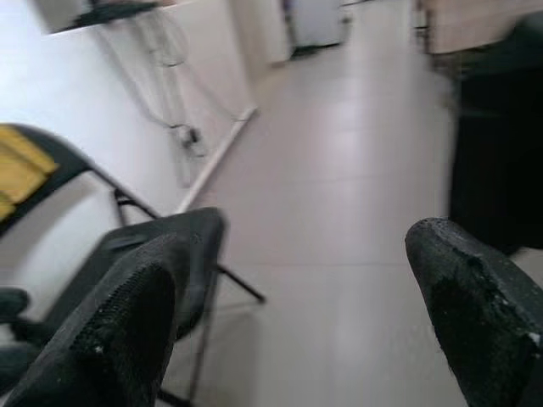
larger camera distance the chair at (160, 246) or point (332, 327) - Point (332, 327)
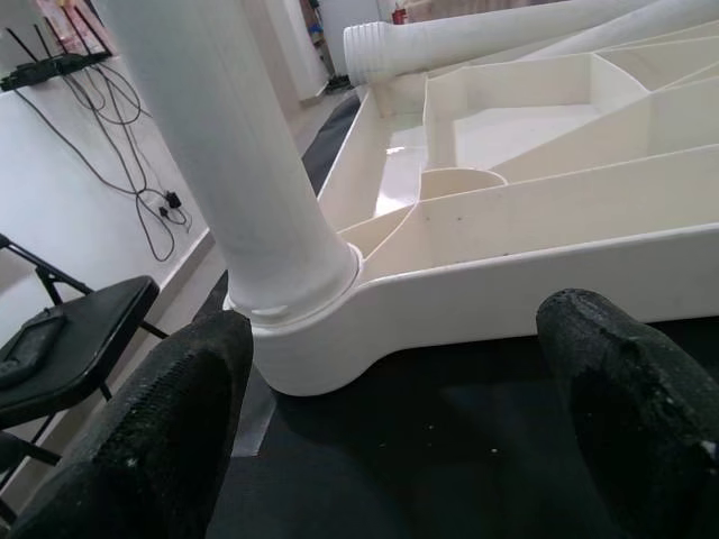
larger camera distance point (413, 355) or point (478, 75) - Point (478, 75)
